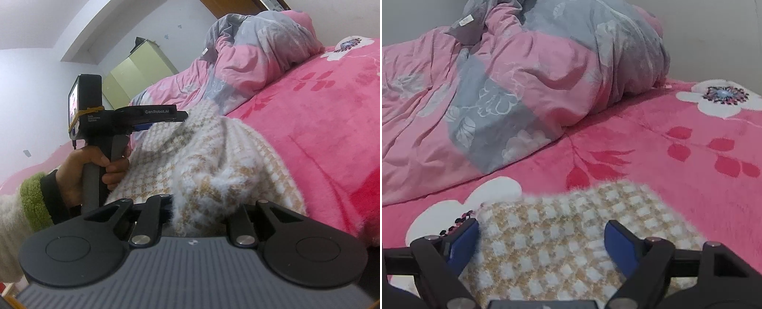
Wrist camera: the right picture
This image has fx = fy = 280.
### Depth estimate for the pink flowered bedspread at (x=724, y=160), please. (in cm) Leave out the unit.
37

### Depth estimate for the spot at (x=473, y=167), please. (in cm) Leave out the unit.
46

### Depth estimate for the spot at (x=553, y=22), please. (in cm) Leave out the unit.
61

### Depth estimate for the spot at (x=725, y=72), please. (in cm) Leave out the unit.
124

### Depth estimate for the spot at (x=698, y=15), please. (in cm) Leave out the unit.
122

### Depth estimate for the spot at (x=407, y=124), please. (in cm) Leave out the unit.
52

